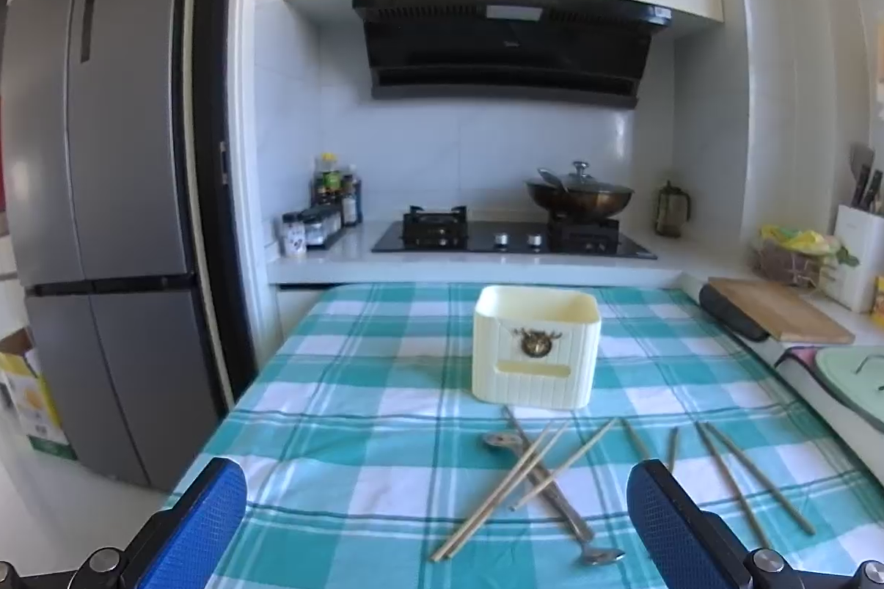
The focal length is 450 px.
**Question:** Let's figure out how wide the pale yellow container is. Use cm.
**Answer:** roughly 15.7 cm

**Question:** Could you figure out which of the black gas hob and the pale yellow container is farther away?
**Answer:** My answer is the black gas hob.

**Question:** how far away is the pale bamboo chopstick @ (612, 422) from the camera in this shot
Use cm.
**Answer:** I'd say 54.5 cm.

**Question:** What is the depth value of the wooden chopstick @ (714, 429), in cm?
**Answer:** Somewhere near 51.2 cm.

